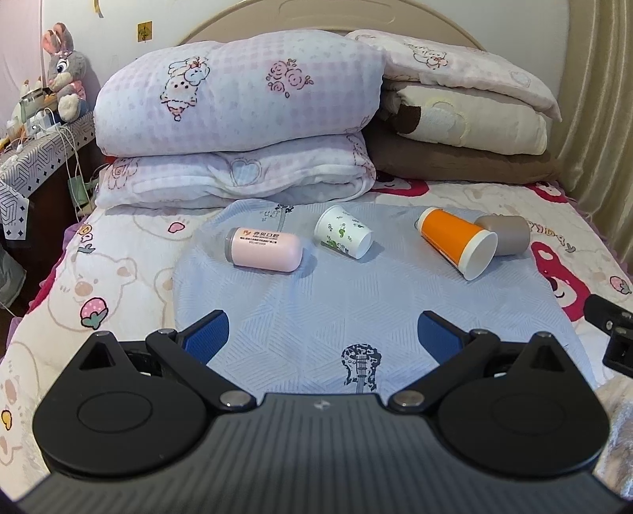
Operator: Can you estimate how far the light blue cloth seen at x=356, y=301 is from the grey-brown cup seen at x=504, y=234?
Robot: I'd say 29.7cm.
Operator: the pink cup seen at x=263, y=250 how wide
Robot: It's about 6.2cm across.
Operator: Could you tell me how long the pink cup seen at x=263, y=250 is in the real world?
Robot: That's around 12.6cm.
